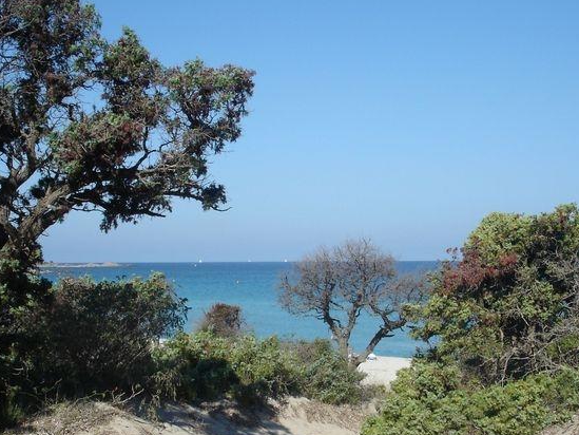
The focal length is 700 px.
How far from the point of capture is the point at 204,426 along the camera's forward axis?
13.8m

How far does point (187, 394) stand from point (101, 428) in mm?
3791

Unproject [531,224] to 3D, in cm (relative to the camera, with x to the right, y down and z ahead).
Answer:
(536, 15, 1540)

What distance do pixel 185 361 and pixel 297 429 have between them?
303cm

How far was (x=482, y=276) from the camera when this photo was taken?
600 inches

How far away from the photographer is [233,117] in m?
11.4

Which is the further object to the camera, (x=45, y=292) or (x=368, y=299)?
(x=368, y=299)

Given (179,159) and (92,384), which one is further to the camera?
(92,384)

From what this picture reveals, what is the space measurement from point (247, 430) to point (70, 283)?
15.8 ft

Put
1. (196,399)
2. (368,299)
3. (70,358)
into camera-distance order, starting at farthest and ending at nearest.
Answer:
(368,299)
(196,399)
(70,358)

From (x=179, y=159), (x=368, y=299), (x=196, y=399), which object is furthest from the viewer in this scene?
(x=368, y=299)

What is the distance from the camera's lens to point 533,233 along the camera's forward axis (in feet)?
50.6

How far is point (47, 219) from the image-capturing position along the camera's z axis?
10.7 meters

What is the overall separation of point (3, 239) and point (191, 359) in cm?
668

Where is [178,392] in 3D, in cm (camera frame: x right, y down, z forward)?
(-231, 365, 1475)

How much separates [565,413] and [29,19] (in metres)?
9.94

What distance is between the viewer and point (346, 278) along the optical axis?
27.1m

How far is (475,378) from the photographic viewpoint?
1392 centimetres

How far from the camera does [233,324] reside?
93.8ft

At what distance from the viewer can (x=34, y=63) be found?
35.7 ft

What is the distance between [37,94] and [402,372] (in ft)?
27.9

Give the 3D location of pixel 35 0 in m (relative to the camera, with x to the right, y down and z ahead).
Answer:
(-3.84, -3.28, 10.78)

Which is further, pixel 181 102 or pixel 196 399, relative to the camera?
pixel 196 399
